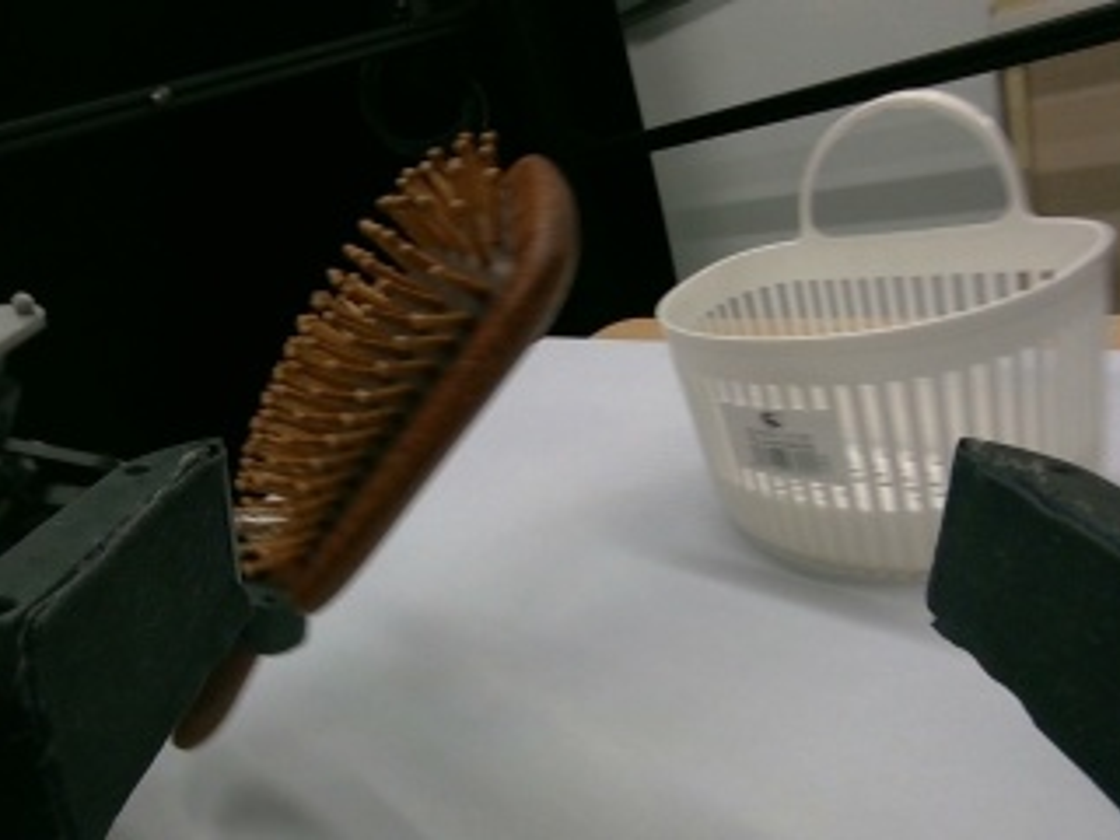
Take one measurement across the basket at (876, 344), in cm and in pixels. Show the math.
Physical span ≈ 15.6 cm
Edges: (743, 522), (1042, 217)
Span in the image = √((1042 − 743)² + (522 − 217)²) = 427 px
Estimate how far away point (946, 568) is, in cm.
9.1
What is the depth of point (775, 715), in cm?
24.2
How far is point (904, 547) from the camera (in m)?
0.268
